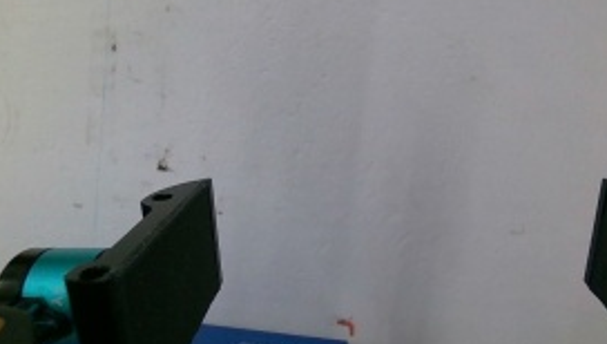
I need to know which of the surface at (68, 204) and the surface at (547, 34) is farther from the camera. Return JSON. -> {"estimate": "surface at (68, 204)"}
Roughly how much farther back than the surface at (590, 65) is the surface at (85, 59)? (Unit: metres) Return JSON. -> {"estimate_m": 0.072}
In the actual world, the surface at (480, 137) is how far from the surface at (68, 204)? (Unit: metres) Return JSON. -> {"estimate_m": 0.239}
